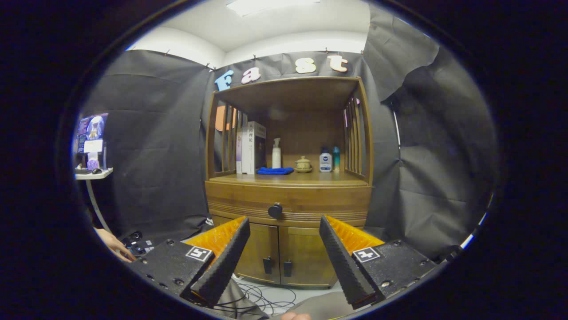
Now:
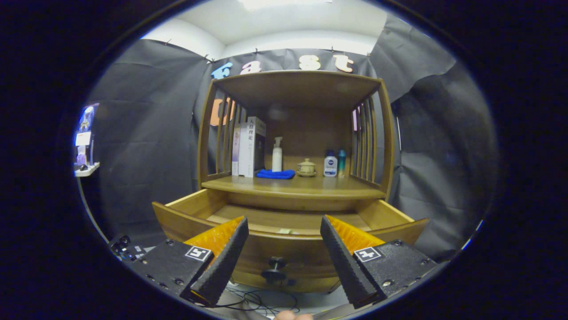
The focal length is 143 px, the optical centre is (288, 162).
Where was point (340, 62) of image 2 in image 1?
[334, 62]
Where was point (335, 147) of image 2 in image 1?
[329, 144]
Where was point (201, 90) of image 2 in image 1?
[206, 97]
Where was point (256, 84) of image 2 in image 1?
[254, 92]
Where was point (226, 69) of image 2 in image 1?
[228, 77]
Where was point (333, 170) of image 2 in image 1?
[328, 166]
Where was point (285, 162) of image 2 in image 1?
[284, 160]
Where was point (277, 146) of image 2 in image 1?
[276, 146]
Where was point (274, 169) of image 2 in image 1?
[274, 166]
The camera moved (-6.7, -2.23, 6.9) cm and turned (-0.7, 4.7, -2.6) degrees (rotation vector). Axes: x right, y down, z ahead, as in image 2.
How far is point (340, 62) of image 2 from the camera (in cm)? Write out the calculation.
In image 1: (334, 62)
Lens distortion: too large to triangulate
Depth by eye ~ 87.1 cm
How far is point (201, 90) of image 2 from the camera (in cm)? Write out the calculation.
In image 1: (206, 97)
Lens distortion: too large to triangulate
Depth by eye ~ 104.2 cm
